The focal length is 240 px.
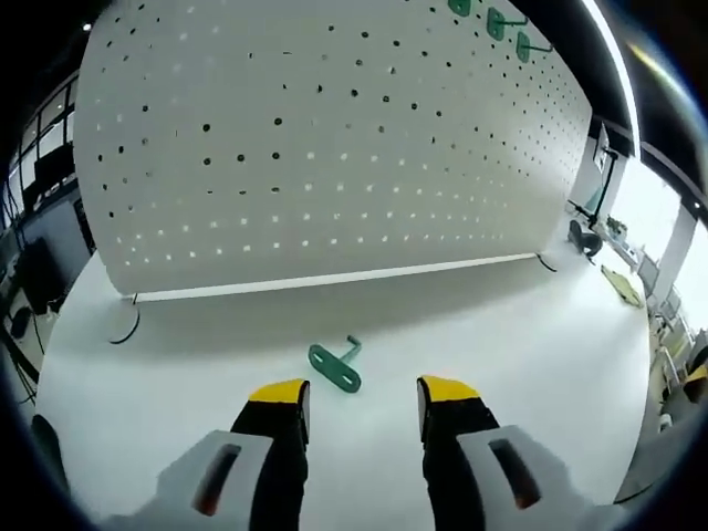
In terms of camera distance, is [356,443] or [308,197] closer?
[356,443]

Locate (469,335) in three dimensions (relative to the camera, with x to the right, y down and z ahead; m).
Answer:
(0.110, 0.065, 0.209)

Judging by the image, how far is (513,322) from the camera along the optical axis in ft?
0.76

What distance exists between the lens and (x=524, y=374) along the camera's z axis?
0.17m

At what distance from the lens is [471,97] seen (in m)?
0.15

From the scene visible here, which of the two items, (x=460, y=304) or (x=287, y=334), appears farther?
(x=460, y=304)

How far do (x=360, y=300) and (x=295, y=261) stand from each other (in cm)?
7.2

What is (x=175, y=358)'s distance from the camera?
0.445 feet

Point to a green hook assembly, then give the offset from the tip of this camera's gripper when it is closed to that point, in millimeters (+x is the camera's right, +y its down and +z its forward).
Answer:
(335, 366), offset (-13, 14, 24)

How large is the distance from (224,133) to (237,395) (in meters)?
0.18

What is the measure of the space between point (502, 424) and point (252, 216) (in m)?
0.27

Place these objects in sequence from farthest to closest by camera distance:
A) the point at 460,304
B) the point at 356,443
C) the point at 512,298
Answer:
the point at 512,298
the point at 460,304
the point at 356,443

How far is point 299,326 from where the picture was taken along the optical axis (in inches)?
7.49

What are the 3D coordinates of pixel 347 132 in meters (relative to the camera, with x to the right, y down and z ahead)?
(-0.009, -0.103, 0.152)

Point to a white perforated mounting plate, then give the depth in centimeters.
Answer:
[332, 133], 14.9 centimeters

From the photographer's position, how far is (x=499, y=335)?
21.2 centimetres

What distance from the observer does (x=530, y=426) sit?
12.8cm

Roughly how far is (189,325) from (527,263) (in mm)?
509

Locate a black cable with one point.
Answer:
(137, 323)

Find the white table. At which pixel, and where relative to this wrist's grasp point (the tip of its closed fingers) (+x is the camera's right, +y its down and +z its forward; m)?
(519, 332), offset (0.188, 0.021, 0.095)

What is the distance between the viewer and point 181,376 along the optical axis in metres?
0.13
